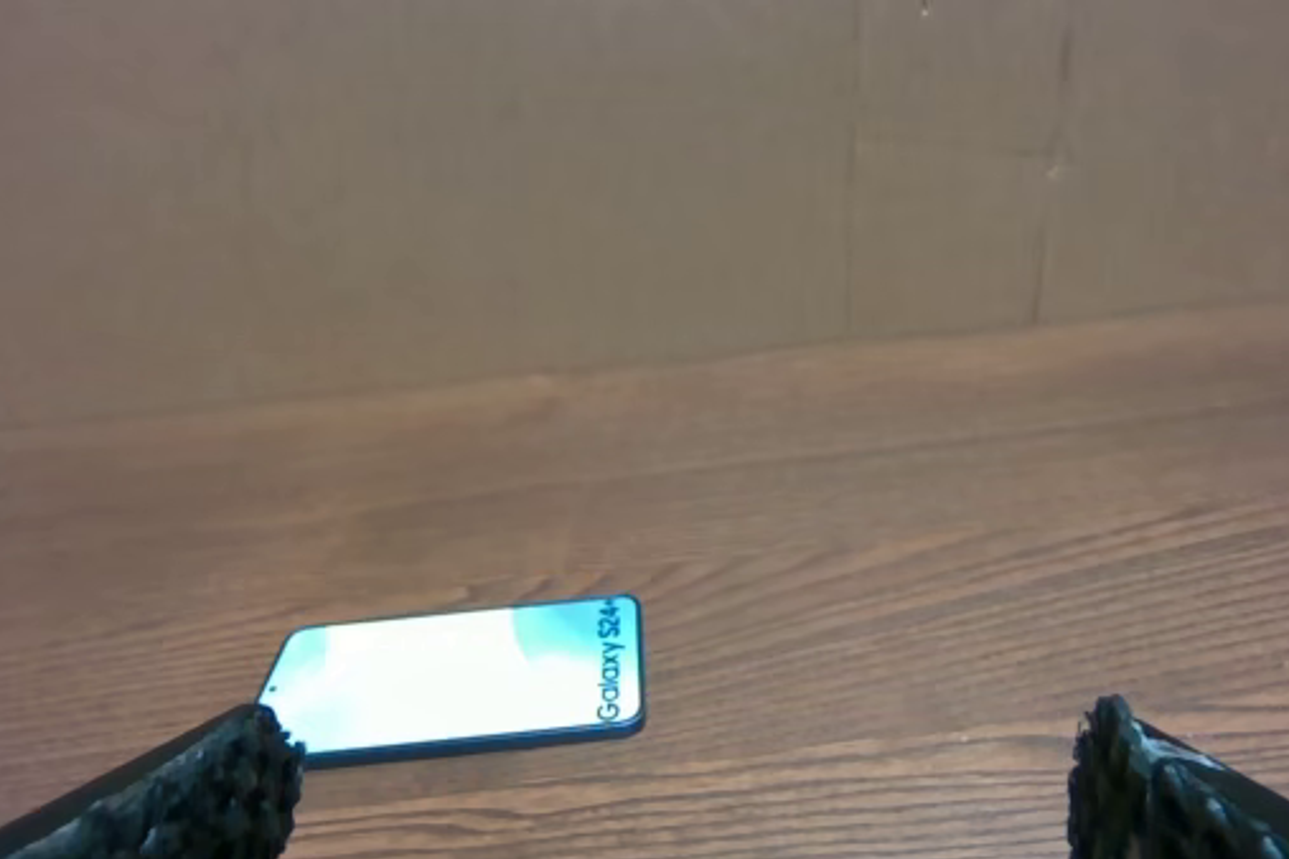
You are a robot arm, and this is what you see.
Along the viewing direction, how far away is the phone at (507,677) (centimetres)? ~34 cm
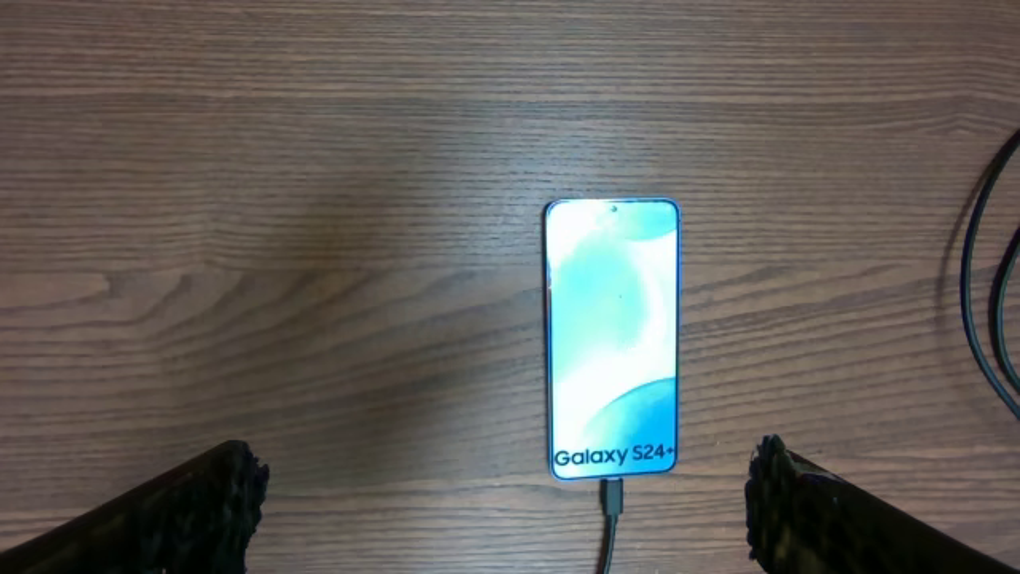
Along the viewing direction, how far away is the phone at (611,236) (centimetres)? ~28 cm
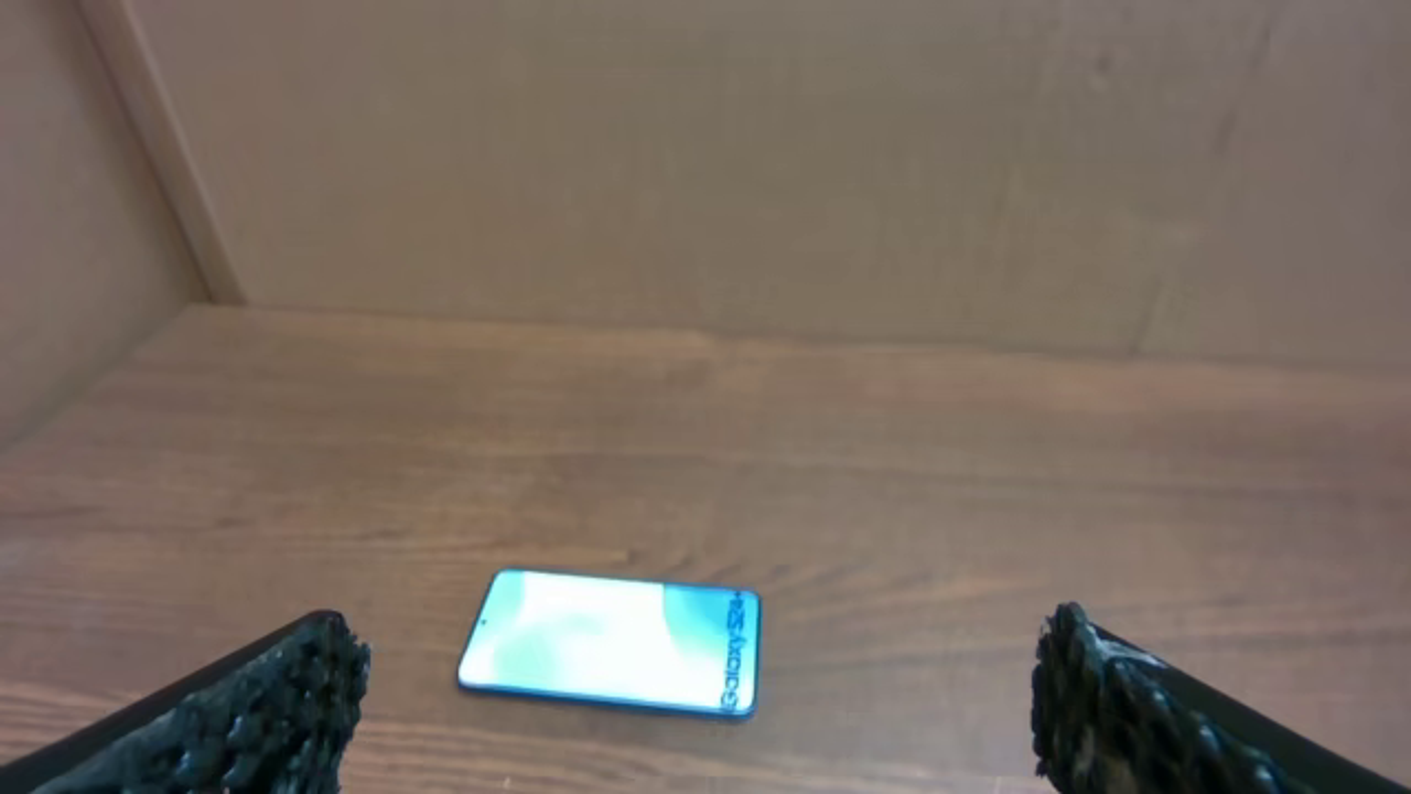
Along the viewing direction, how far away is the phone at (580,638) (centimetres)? ~39 cm
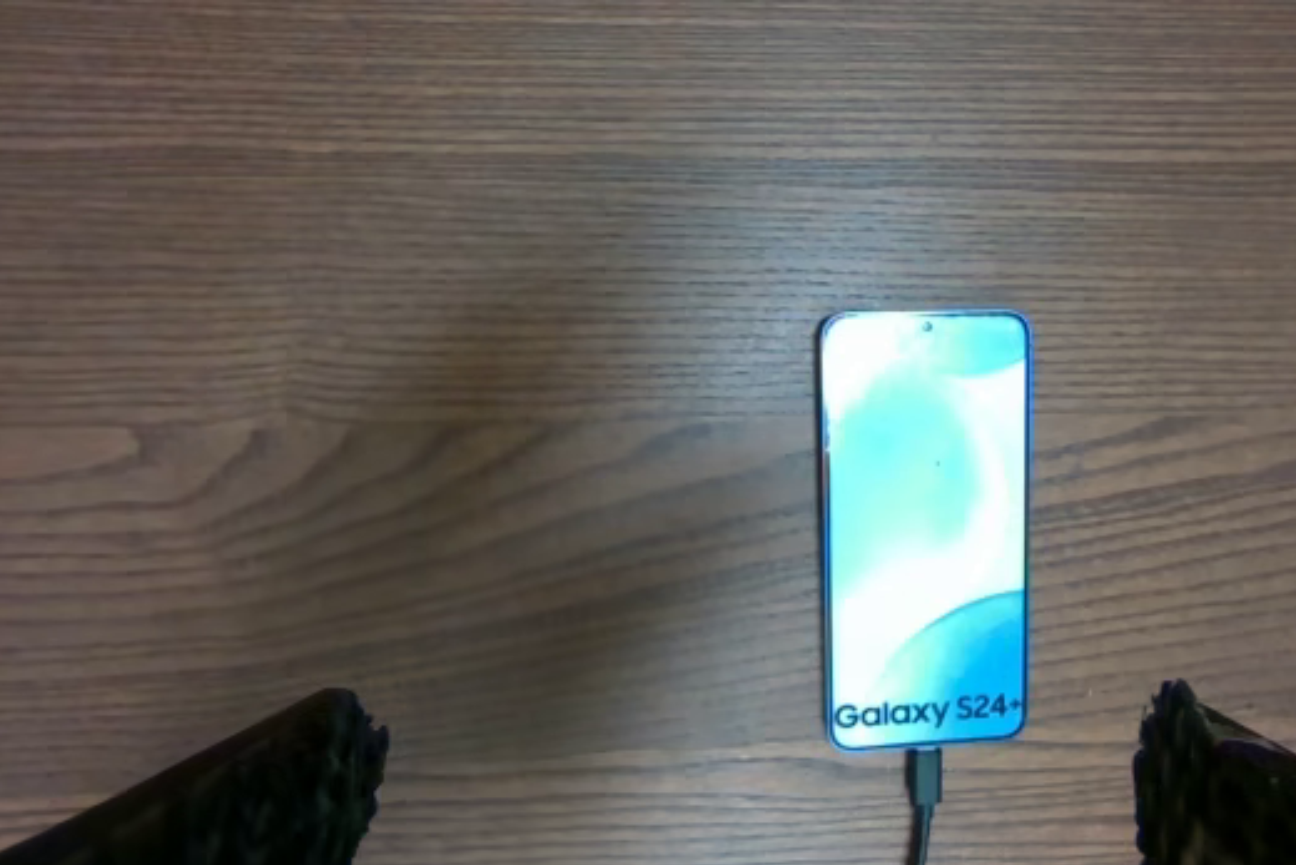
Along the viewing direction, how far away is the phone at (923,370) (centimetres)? ~28 cm
